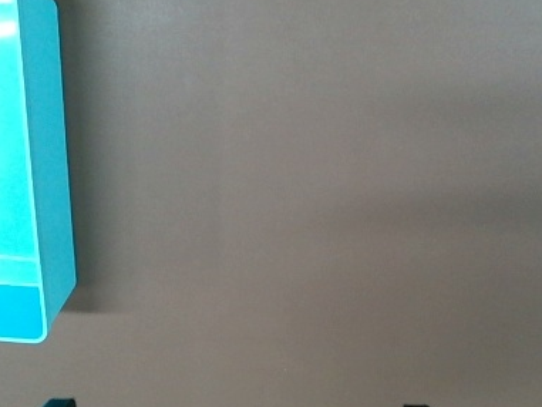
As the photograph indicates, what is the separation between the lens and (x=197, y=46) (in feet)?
1.753

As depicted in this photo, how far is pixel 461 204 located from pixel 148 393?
414mm

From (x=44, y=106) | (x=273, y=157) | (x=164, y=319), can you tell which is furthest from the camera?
(x=164, y=319)

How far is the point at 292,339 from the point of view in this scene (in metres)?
0.615

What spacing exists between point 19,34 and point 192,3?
0.159 m

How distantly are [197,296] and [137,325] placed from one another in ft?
0.258

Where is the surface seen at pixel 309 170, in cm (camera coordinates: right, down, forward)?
(3.9, -3.3, 56.2)

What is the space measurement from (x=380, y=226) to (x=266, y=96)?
178 millimetres

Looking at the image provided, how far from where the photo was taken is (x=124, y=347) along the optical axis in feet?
2.055

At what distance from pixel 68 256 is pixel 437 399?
44.5 centimetres

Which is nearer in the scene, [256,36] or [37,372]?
[256,36]

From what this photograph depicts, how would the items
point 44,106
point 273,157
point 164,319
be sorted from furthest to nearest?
point 164,319 > point 273,157 > point 44,106

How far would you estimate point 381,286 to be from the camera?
0.594 m

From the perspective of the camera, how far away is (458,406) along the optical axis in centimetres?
63.1

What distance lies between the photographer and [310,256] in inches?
23.13

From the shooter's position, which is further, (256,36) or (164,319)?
(164,319)

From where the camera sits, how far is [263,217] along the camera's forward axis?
578 millimetres

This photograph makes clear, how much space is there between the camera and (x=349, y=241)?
1.906 ft

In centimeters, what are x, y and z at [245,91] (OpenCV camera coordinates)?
(-2.5, -10.8, 54.4)

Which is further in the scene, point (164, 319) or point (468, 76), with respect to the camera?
point (164, 319)

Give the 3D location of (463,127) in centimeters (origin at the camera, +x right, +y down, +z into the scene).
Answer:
(18.9, -7.5, 54.5)

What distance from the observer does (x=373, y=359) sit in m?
0.618

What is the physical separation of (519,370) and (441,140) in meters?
0.285
